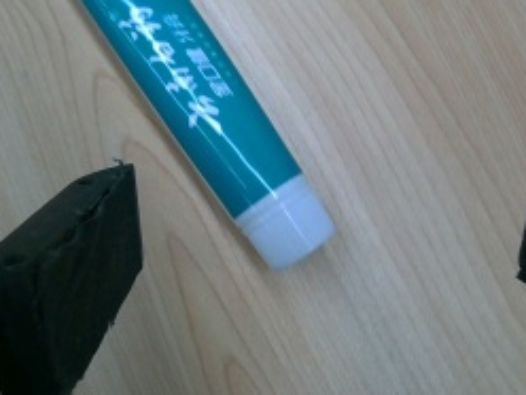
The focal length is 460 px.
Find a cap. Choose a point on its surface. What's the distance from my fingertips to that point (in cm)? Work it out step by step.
Where the fingertips would meet: pixel (326, 184), depth ≈ 11.2 cm
Cap: pixel (291, 228), depth ≈ 15.1 cm
Forward = object depth − fingertip depth = 15.1 − 11.2 = 3.9 cm
Right of the fingertips ≈ -0.8 cm
Down from the fingertips ≈ 1.7 cm
Distance = √(forward² + right² + down²) = √(3.9² + (-0.8)² + 1.7²) = 4.3 cm
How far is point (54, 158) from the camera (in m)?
0.167
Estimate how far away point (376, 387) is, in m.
0.173
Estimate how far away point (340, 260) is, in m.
0.178
